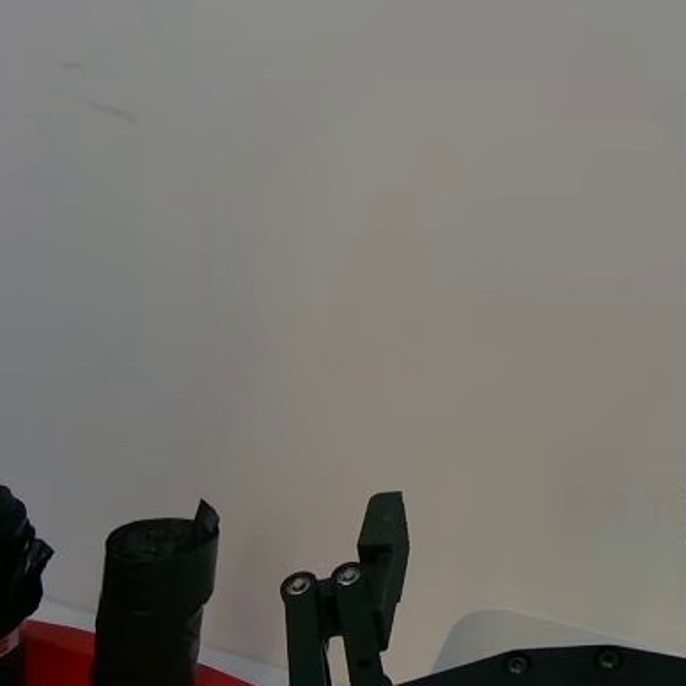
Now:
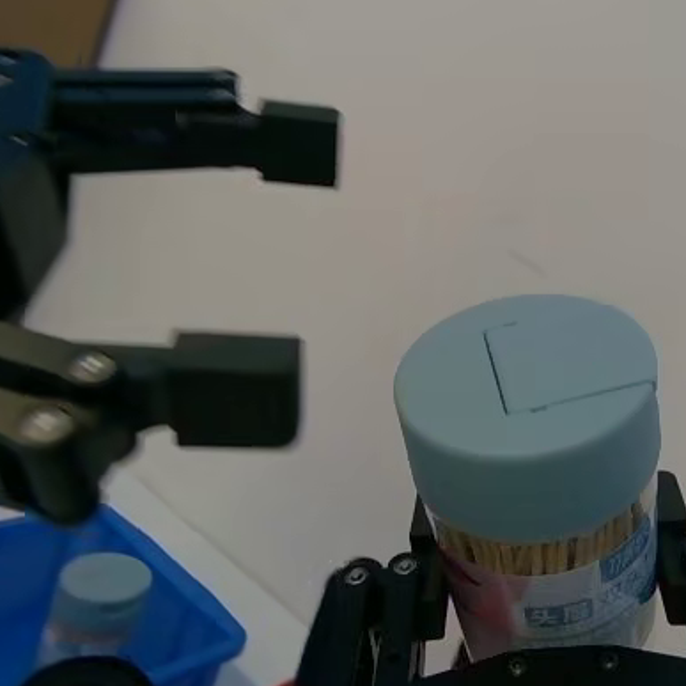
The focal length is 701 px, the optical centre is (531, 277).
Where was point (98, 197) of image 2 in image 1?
out of view
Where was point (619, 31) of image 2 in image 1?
out of view
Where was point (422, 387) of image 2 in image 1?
moved
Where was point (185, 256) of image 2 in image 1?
out of view
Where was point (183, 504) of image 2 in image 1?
out of view
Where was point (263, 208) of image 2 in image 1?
out of view
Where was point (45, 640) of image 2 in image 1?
out of view
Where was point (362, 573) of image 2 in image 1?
on the gripper
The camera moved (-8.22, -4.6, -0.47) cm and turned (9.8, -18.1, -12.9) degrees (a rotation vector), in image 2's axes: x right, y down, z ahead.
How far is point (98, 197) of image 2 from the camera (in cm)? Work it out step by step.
In image 1: out of view, so can't triangulate
Depth by eye ≈ 72.6 cm
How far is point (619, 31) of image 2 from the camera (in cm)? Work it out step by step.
In image 1: out of view, so can't triangulate
Depth by eye ≈ 46.8 cm
